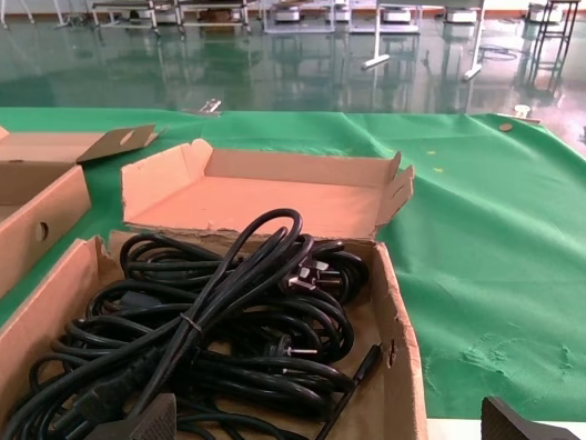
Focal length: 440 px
Figure out whether the point at (17, 0) or the box wall located at (401, 405) is nearer the camera. Answer in JSON. -> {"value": "box wall located at (401, 405)"}
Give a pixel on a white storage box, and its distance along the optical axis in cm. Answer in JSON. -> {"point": null, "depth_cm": null}
